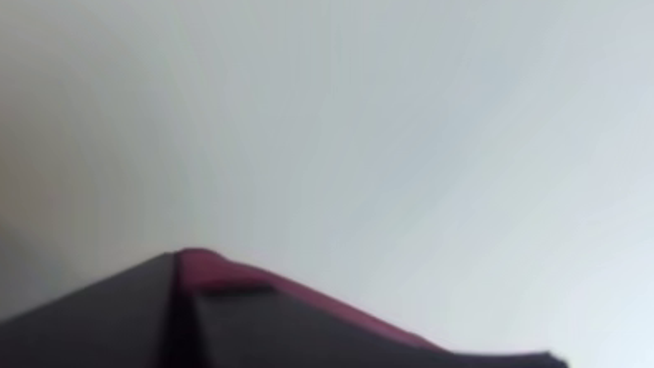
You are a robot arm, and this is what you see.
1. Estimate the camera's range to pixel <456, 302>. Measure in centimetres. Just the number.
58.2
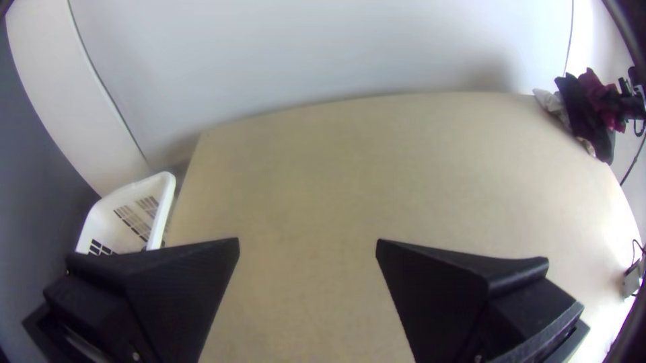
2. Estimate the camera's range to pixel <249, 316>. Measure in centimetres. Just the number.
25.2
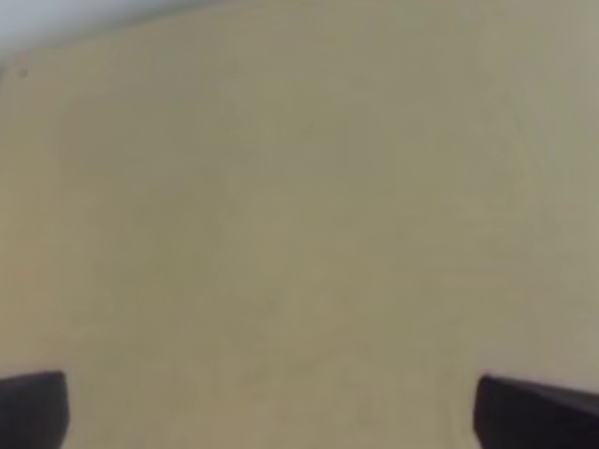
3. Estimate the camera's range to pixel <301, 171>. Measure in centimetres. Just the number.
40.3
